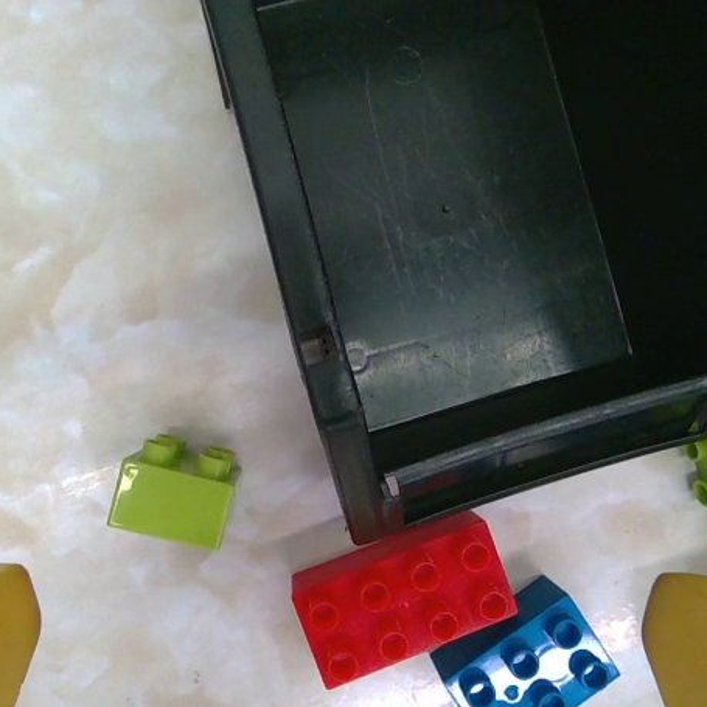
Q1. Answer with one object name: which is closer to the gripper's fingertips, the blue lego near column 529, row 658 or the lime lego near column 173, row 491?
A1. The lime lego.

Q2. Which direction, right or left, takes the gripper farther from the red lego near column 404, row 594?
A2. Left.

